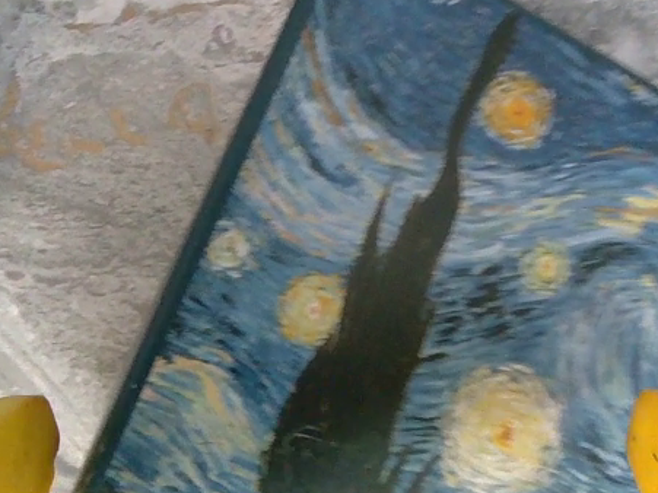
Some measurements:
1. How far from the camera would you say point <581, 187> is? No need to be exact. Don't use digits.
Eleven centimetres
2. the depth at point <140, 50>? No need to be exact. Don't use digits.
Fifteen centimetres
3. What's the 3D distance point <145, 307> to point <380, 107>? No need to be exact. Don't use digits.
Nine centimetres
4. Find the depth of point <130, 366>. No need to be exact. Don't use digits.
Sixteen centimetres
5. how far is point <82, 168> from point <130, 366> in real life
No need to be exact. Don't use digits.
Five centimetres
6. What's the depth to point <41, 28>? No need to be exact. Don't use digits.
Fourteen centimetres
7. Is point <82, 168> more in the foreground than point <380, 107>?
No
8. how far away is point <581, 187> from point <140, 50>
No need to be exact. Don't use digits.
Twelve centimetres
